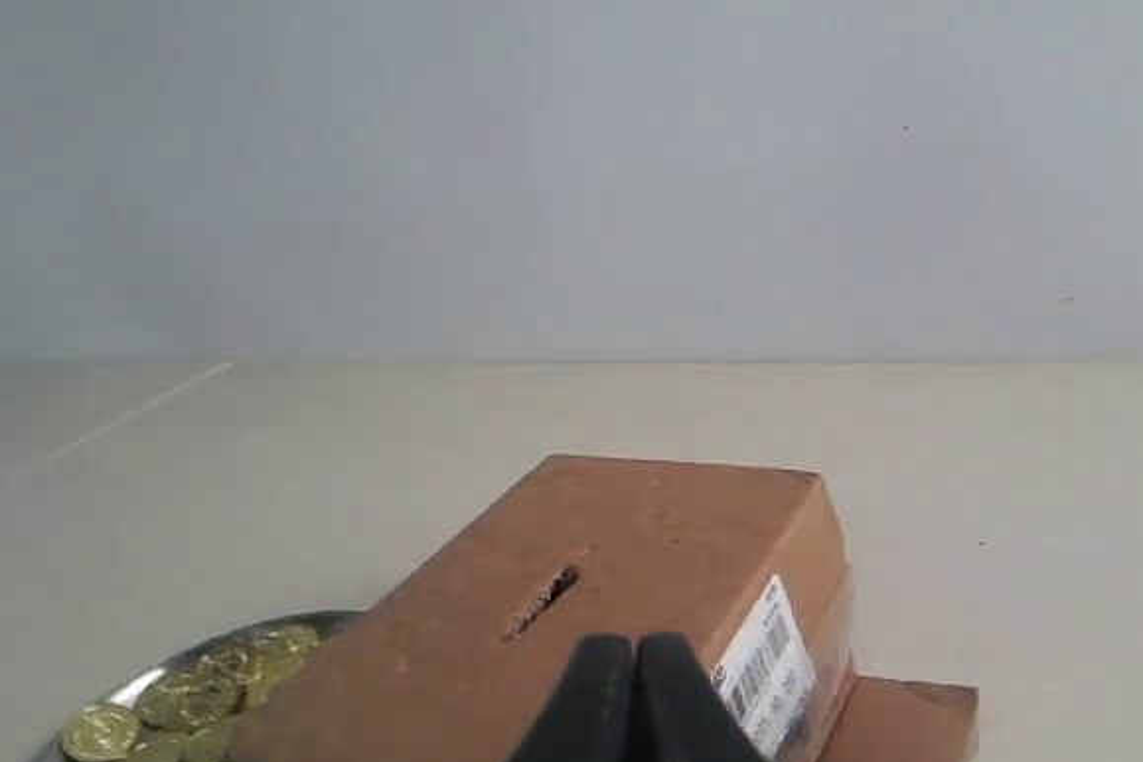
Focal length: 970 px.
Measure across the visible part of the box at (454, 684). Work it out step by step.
Actual size ≈ 22.8 cm
Endpoints: (234, 746), (850, 573)
Size in pixels = √((850 − 234)² + (746 − 573)²) = 640 px
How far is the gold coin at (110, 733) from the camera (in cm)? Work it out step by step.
Actual size ≈ 3.8 cm
Endpoints: (62, 733), (139, 733)
Size in pixels = 139 − 62 = 77 px
Depth = focal length × actual size / size in pixels = 970 × 3.8 / 77 = 47.9 cm
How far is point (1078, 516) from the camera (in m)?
0.499
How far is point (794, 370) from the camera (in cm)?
74.0
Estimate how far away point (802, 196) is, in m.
0.675
